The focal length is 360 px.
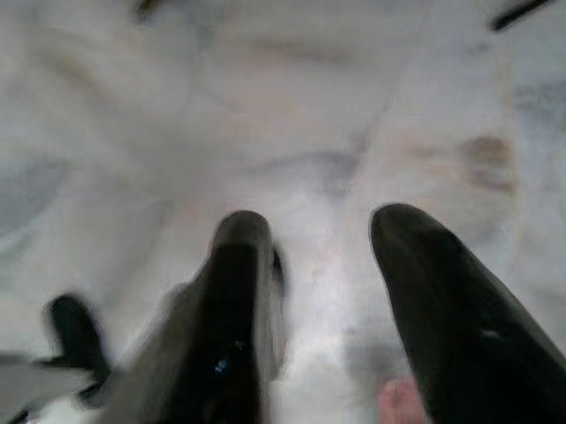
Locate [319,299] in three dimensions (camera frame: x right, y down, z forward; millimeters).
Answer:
(63, 158, 615)

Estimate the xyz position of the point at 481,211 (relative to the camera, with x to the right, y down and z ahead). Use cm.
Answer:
(34.9, 0.6, 62.6)

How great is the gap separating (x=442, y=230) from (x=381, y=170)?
1.836 feet

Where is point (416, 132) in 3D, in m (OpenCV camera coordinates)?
(0.235, -0.133, 0.627)

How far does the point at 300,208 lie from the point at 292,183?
4.6cm

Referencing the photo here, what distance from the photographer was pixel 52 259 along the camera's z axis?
2.013ft

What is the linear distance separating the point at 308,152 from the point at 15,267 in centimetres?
54.2

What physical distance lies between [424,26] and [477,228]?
1.185 feet

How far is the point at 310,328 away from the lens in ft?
2.02

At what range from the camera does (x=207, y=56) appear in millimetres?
612

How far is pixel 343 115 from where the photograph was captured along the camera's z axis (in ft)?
2.01

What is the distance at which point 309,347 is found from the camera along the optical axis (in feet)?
2.02

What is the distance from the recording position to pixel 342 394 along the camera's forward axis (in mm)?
615

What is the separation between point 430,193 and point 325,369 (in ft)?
1.17

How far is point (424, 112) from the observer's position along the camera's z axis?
627 millimetres

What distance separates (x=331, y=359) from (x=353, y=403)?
8.5 cm

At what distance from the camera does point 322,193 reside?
61.7cm

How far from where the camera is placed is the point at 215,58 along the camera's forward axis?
2.008 feet
